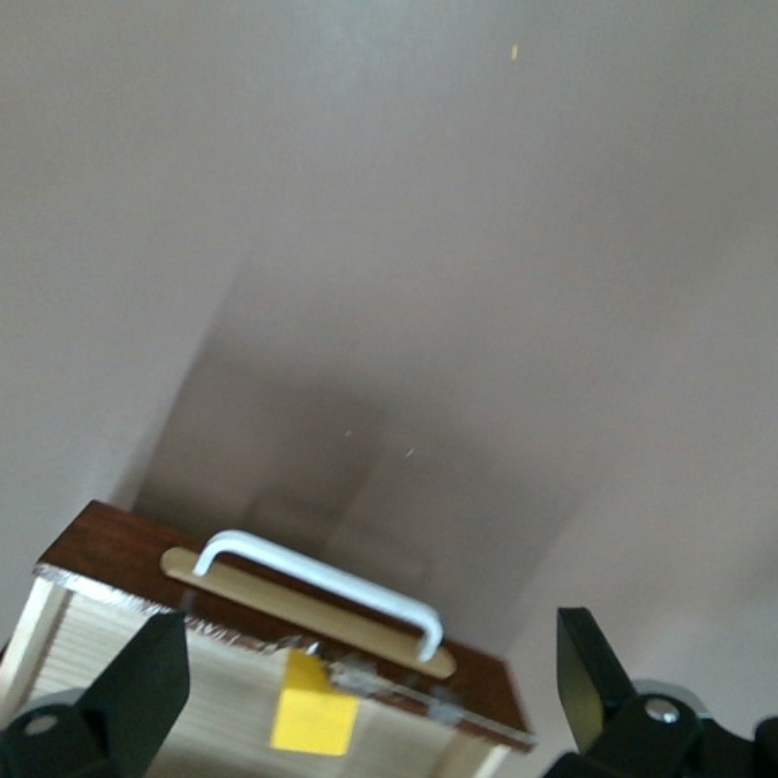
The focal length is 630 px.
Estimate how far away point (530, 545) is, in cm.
56.7
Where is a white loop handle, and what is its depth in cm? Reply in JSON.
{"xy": [232, 542], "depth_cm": 38.0}
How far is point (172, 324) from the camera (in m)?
0.48
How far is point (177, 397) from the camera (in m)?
0.50
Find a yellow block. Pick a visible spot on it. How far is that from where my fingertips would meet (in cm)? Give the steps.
Where the fingertips would meet: pixel (372, 620), depth ≈ 16.4 cm
Yellow block: pixel (315, 720), depth ≈ 40.3 cm
Forward = object depth - fingertip depth = 40.3 - 16.4 = 23.9 cm
Right of the fingertips ≈ -5.3 cm
Down from the fingertips ≈ 15.3 cm
Straight-line distance = √(forward² + right² + down²) = √(23.9² + (-5.3)² + 15.3²) = 28.9 cm
